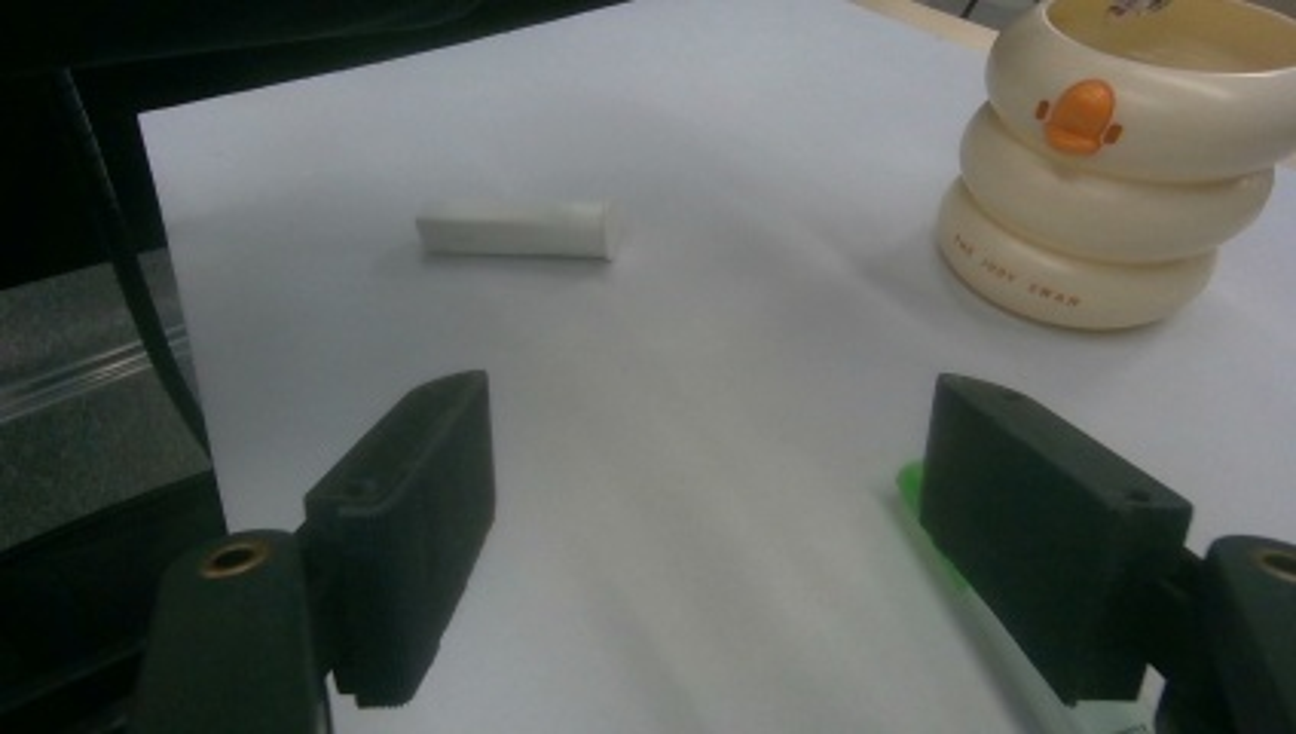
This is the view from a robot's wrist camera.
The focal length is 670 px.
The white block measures 2.3 centimetres across.
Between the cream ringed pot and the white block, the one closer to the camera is the cream ringed pot.
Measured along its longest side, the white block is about 9.2 centimetres.
